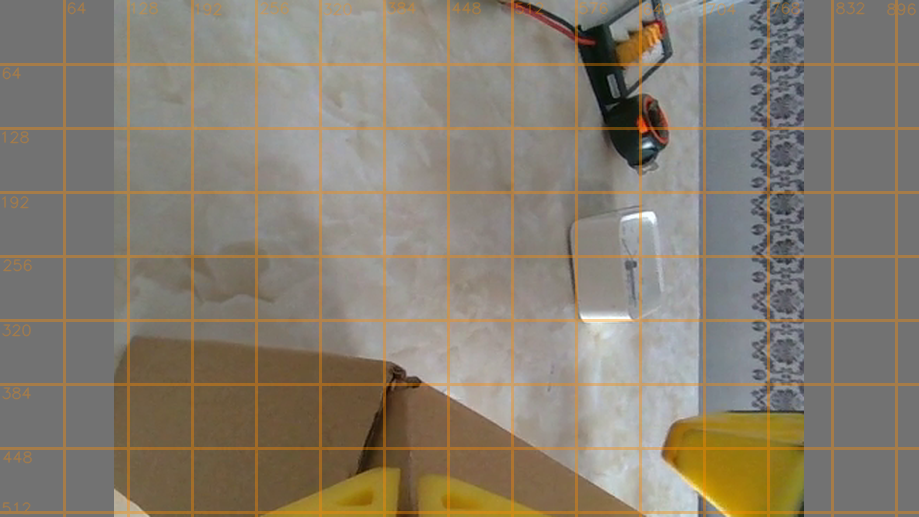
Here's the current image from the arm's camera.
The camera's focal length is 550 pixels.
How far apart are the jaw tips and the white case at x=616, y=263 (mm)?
roughly 374mm
